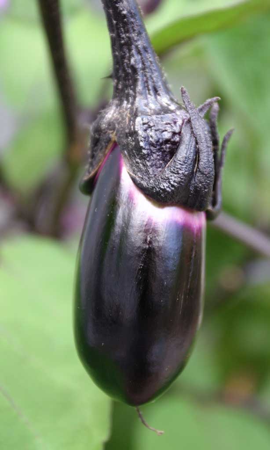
The eggplant at (x=137, y=287) lies at roughly 0.26 m from the camera.
Lengthwise, the eggplant at (x=137, y=287) comes in at around 0.08 m.
A grasp on the eggplant at (x=137, y=287) requires a jaw opening of about 0.04 m.
